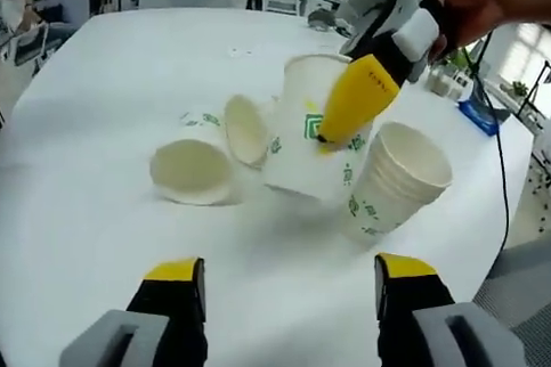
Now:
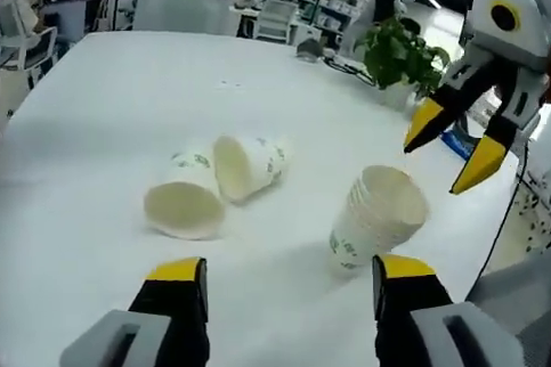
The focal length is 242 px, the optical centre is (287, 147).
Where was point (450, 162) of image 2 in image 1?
[467, 130]
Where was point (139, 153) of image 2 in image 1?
[148, 122]
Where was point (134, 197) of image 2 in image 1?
[142, 166]
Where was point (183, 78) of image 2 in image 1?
[191, 48]
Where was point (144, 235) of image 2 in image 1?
[153, 202]
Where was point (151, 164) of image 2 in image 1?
[160, 132]
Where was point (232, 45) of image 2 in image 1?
[240, 16]
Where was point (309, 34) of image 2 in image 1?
[319, 6]
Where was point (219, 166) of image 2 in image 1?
[230, 128]
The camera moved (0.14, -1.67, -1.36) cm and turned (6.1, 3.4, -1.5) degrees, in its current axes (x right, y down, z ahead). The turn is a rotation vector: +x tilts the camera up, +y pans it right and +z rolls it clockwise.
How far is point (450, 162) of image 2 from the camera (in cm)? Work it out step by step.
Match in image 1: (467, 130)
Lens distortion: too large to triangulate
Estimated depth ~ 58.2 cm
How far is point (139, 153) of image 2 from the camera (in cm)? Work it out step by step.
Match in image 1: (148, 122)
Lens distortion: too large to triangulate
Estimated depth ~ 28.2 cm
